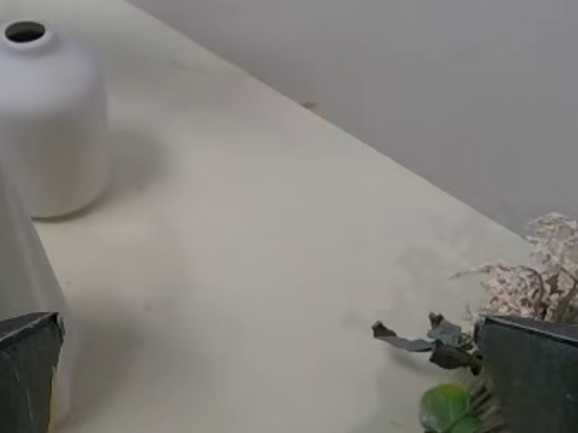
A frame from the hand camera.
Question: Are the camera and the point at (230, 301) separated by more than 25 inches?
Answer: no

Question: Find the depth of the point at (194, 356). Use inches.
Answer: approximately 12.7 inches

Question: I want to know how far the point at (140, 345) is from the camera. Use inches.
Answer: approximately 12.6 inches

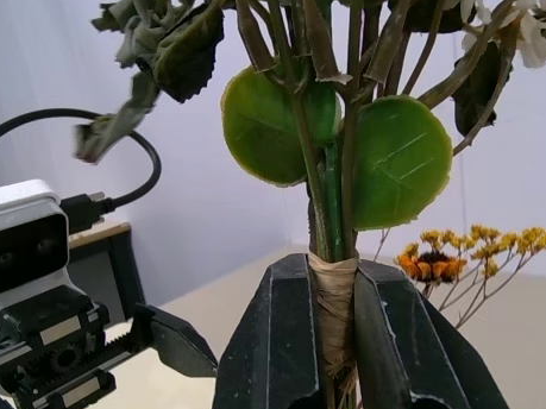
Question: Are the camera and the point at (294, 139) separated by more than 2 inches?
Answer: yes

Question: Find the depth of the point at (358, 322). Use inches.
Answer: approximately 3.5 inches

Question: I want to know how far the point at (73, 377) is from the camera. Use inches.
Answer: approximately 9.7 inches

